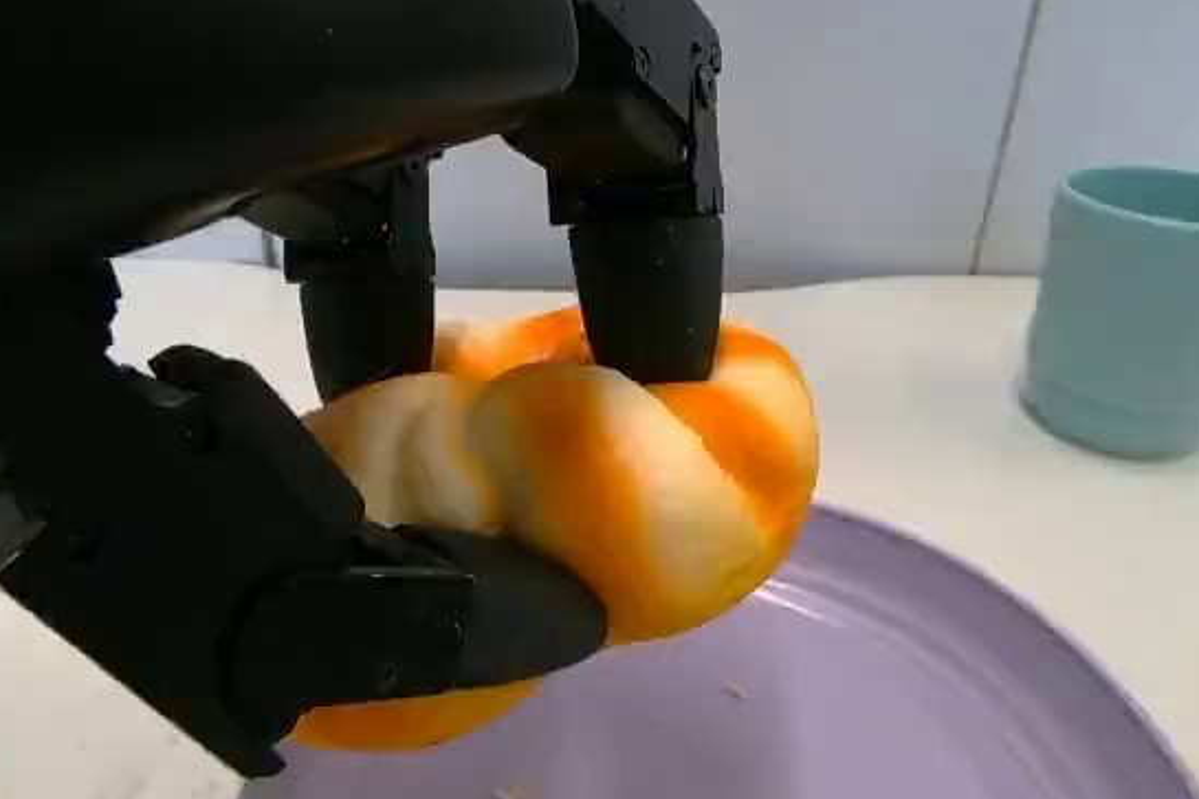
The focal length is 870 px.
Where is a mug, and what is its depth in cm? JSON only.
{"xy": [1162, 267], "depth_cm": 29.6}
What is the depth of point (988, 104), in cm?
44.1
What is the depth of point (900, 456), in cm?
33.8
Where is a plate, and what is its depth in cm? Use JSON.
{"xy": [878, 696], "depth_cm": 22.6}
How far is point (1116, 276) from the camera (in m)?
0.307
